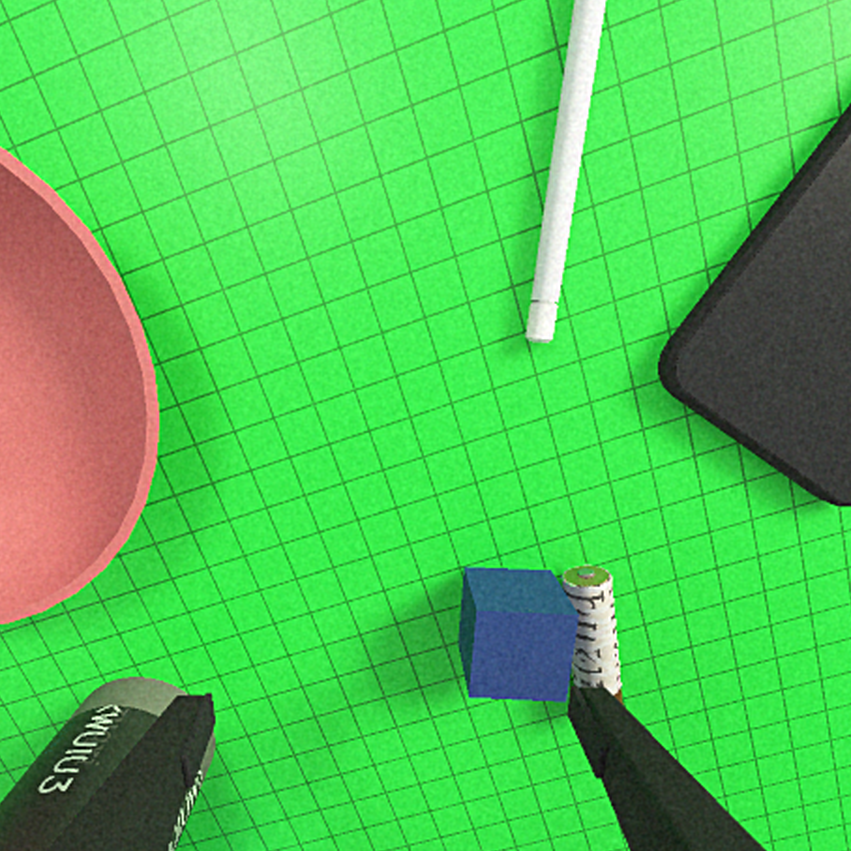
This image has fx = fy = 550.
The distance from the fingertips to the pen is 14.3cm.
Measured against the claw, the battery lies right.
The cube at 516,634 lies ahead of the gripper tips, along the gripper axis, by 2.6cm.
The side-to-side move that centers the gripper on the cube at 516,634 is 3.5cm right.
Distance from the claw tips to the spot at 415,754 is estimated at 8.6cm.
